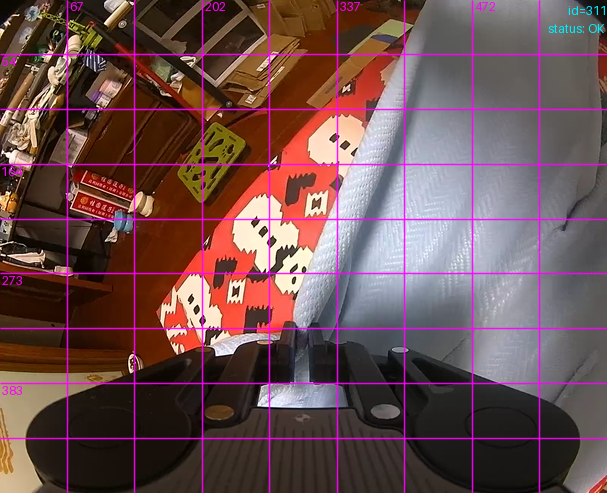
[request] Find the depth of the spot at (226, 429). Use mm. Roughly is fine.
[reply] 53
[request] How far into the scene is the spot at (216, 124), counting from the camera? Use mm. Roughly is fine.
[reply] 1065
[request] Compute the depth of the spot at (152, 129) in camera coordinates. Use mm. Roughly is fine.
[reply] 1055
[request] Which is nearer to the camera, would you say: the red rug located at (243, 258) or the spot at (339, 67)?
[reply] red rug located at (243, 258)
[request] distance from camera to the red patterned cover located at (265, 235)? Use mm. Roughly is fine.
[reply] 290
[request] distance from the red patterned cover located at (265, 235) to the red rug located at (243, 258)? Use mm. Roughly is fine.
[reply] 36
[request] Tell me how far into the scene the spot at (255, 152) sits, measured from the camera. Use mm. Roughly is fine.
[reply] 1006
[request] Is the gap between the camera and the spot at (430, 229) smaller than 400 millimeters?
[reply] yes
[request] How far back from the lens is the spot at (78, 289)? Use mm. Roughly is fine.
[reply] 1247
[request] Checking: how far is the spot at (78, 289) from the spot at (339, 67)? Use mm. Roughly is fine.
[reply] 1742
